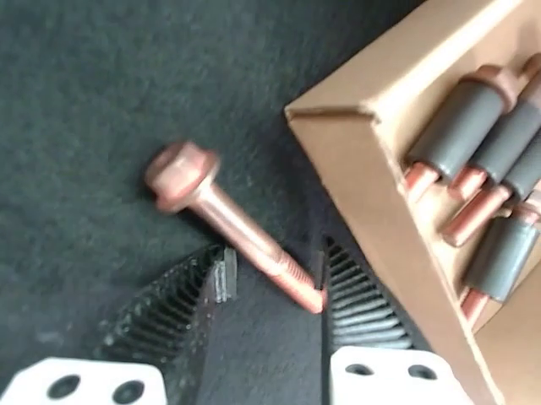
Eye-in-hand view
Query: If the copper bolt seen at <479, 210> and the slim copper-coloured threaded metal bolt seen at <183, 172> were slid sideways until both sat on one line of sight from the camera, which would block the view of the other, the copper bolt seen at <479, 210> or the slim copper-coloured threaded metal bolt seen at <183, 172>?
Result: the slim copper-coloured threaded metal bolt
Query: If the camera's view of one object were obstructed by the other after lining them up, which would be getting obstructed, the slim copper-coloured threaded metal bolt seen at <183, 172> or the copper bolt seen at <479, 210>?
Result: the copper bolt
Query: From the camera's view, which of the two is not the leftmost: the copper bolt seen at <479, 210> or the slim copper-coloured threaded metal bolt seen at <183, 172>?
Result: the copper bolt
Query: To group a napkin with the copper bolt seen at <479, 210>, which side of the photo, left or right, should it be placed on?
Result: right
